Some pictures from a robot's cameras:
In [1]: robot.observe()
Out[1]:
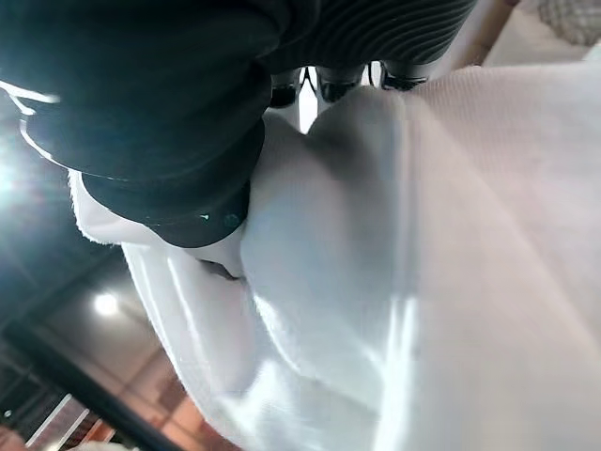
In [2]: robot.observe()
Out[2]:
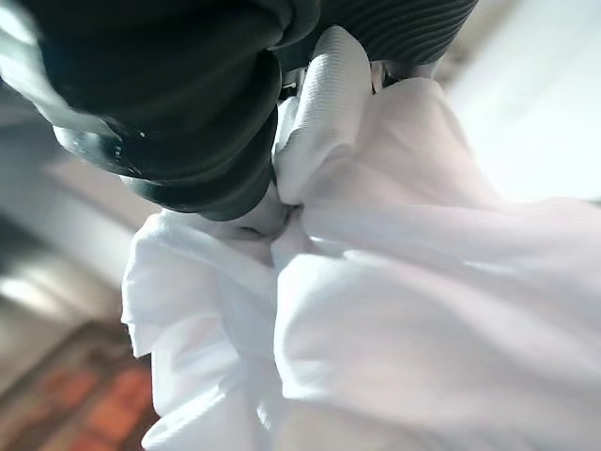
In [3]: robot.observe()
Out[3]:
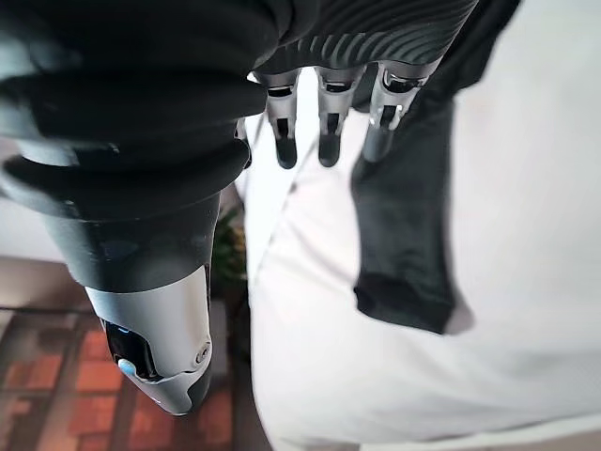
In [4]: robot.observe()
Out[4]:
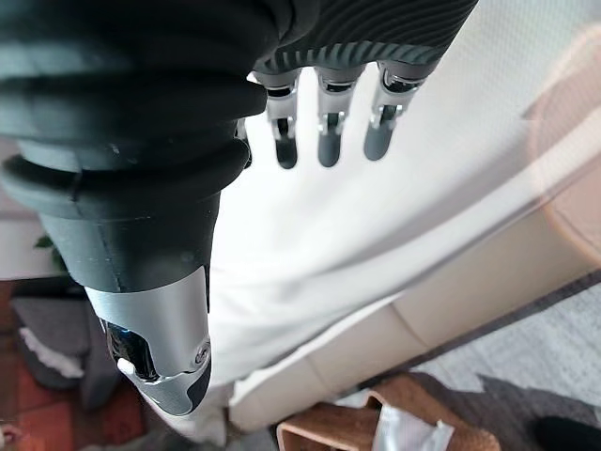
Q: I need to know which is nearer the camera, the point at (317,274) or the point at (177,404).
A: point at (177,404)
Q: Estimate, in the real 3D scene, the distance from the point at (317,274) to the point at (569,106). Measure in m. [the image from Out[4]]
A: 0.261
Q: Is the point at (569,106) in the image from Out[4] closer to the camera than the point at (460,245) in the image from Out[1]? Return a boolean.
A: false
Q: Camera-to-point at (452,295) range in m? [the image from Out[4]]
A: 0.384
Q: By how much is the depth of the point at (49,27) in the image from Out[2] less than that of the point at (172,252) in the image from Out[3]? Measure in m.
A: 0.033
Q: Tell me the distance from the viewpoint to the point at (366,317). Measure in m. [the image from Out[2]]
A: 0.085
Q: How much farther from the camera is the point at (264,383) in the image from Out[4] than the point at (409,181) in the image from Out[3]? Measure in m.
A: 0.334
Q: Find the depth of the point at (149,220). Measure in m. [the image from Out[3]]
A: 0.060
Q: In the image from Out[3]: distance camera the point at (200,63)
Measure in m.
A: 0.051
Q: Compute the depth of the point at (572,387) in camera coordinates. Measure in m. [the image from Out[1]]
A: 0.062
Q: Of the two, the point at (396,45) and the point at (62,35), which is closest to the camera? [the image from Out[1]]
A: point at (62,35)
